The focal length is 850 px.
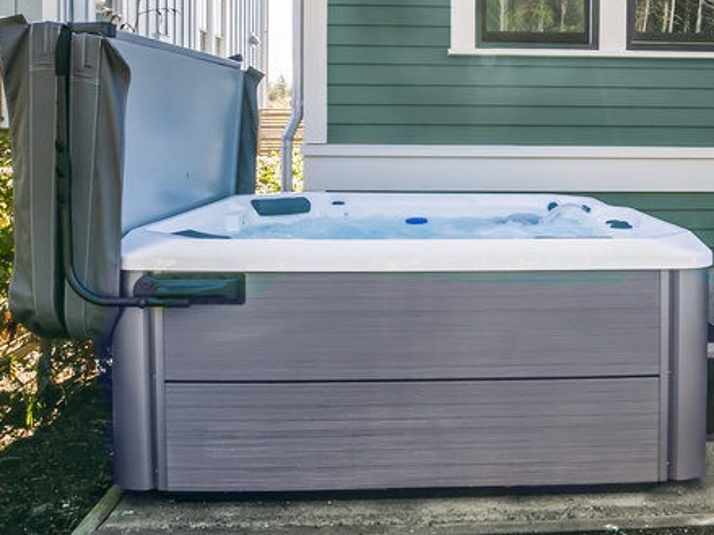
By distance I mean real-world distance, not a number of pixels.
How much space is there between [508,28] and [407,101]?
66cm

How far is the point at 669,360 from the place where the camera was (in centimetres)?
235

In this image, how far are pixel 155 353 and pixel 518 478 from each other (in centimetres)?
105

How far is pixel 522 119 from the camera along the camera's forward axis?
14.0 feet

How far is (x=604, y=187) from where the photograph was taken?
4.27m

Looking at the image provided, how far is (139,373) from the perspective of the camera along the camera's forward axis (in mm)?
2471

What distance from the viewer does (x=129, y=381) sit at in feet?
8.15

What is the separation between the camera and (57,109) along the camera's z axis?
93.1 inches

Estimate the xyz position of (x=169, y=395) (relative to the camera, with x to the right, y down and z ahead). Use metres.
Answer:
(-0.48, 0.33, 2.48)

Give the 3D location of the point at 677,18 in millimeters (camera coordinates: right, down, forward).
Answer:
(1699, -1316, 4191)

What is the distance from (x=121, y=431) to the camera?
2.53 m

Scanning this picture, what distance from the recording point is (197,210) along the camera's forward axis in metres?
3.19

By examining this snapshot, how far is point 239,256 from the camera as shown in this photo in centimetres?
239

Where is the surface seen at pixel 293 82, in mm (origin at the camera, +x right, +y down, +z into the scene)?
(-294, -957, 4372)
